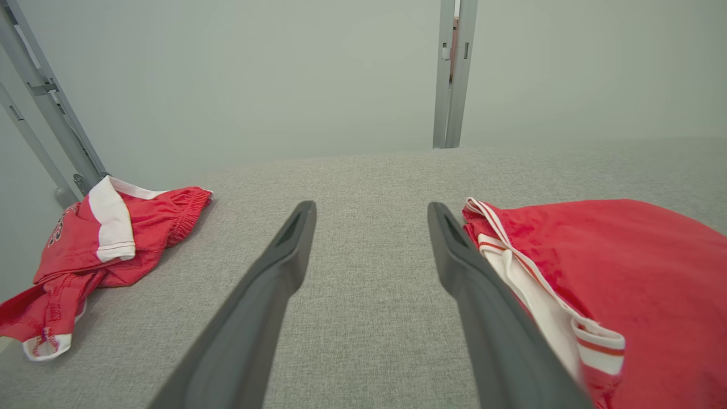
1. How far off is the garment at (625,284) from whoever took this picture? Use m. Just the number.
0.175
2. Estimate how far from the lens pixel (83,79) is. Use m. Just the number.
0.660
3. Compute the depth of pixel (214,47) in camera coordinates. Use m. Just the number.
0.632
4. For this image, is pixel (575,191) less than 0.5 metres away from the camera? (yes/no)
Yes.
5. Pixel (492,200) is less than 0.4 metres from camera, true? (yes/no)
Yes.
6. What is the distance between pixel (492,200) and the garment at (625,284), measured point to point? Use m. Just the number.
0.145
7. Estimate, in the real 3D scene, the distance from pixel (575,191) to pixel (477,101). Use m. Just the number.
0.457
